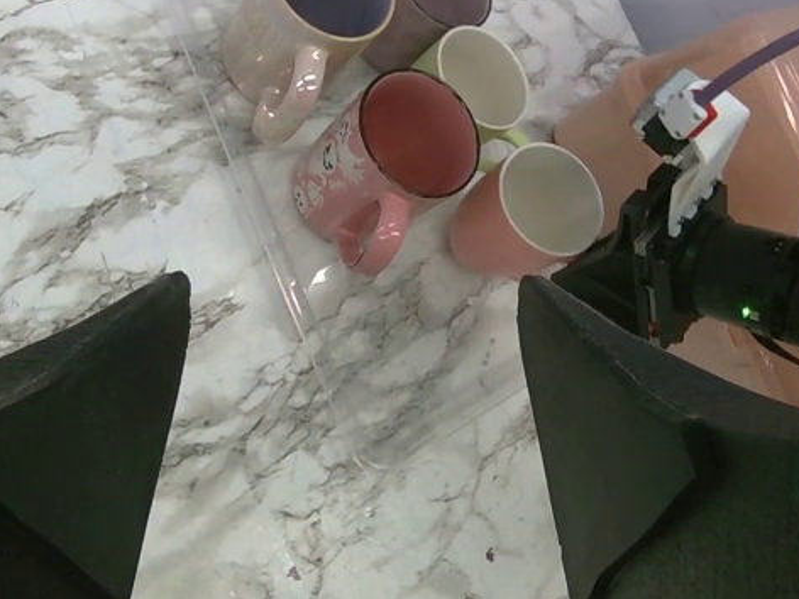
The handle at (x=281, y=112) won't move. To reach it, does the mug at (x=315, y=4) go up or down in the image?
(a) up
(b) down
(b)

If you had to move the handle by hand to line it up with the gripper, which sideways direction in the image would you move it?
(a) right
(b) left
(a)

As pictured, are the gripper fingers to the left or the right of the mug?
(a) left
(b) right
(b)

